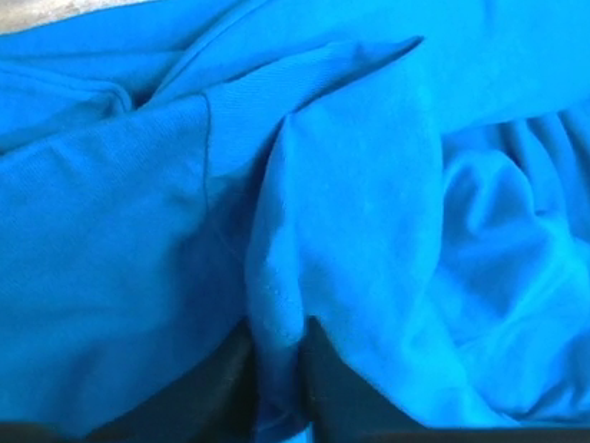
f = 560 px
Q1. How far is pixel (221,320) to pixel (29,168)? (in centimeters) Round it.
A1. Around 6 centimeters, point to point.

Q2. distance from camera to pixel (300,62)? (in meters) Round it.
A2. About 0.14 meters.

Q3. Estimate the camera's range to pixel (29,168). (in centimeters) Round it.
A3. 11 centimeters or so.

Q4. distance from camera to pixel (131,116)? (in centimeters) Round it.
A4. Maybe 11 centimeters.

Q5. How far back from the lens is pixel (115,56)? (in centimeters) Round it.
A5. The camera is 13 centimeters from pixel (115,56).

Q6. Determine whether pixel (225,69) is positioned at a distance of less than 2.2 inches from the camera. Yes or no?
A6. no

